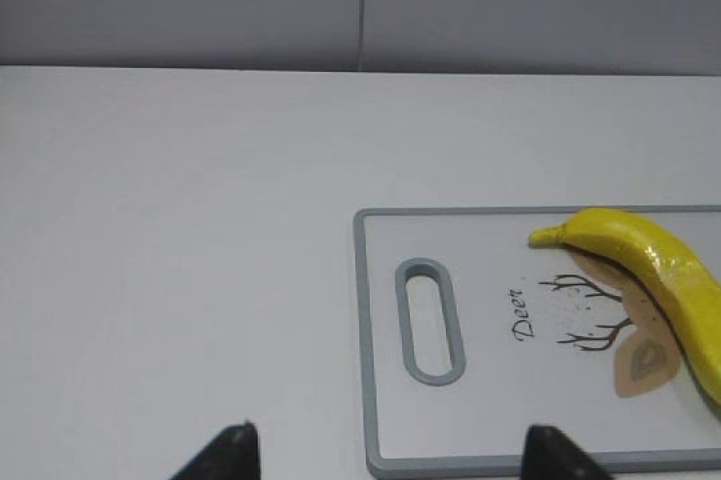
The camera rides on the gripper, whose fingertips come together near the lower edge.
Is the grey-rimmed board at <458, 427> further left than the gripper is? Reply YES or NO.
NO
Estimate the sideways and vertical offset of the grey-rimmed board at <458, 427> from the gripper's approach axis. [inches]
1.8 inches right and 5.4 inches down
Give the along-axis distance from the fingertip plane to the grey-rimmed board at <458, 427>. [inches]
9.7 inches
